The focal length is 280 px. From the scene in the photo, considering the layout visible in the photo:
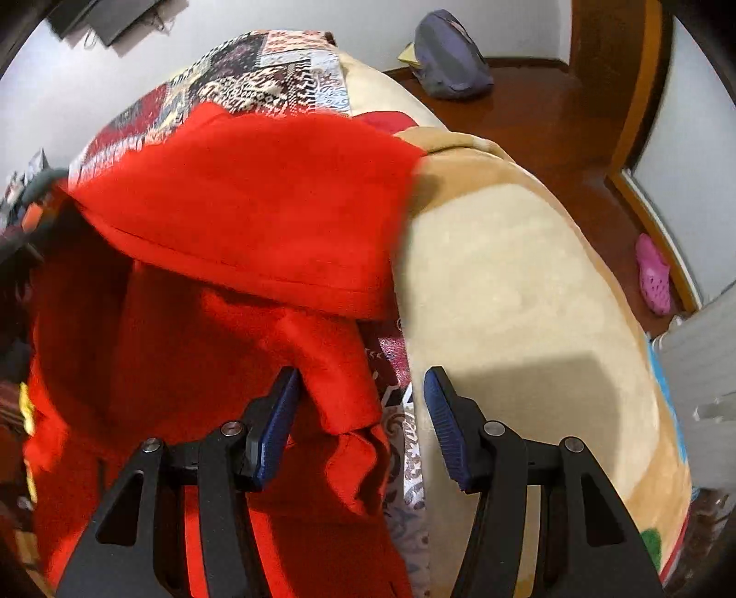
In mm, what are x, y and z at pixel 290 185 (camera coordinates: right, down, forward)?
(-32, -56, 122)

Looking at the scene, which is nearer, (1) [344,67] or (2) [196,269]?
(2) [196,269]

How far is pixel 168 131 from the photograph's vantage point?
1.058 feet

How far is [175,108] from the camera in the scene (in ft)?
1.142

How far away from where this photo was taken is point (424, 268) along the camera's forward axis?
0.442ft

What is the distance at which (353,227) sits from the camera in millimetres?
125

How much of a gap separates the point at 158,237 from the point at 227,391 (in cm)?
7.7

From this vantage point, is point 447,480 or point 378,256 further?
point 378,256

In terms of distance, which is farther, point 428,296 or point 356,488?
point 428,296

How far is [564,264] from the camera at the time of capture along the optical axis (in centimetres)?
12.3

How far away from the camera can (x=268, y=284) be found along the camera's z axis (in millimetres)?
112

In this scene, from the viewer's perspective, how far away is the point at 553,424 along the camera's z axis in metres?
0.090

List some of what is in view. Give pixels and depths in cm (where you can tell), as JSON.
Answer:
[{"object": "beige plush blanket", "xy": [519, 284], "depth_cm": 11.9}, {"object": "pink shoe", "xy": [653, 276]}, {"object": "dark wooden floor", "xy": [542, 106], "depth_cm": 83.1}, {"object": "grey bag", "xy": [448, 60]}, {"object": "patchwork quilt", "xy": [276, 69], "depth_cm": 32.3}]

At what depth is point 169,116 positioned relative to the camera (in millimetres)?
348

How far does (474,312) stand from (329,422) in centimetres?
7.7

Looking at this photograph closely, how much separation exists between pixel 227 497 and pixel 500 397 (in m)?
0.103

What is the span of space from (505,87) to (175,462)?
1588 mm

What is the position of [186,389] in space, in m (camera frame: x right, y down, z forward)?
(-0.085, 0.042, 0.116)
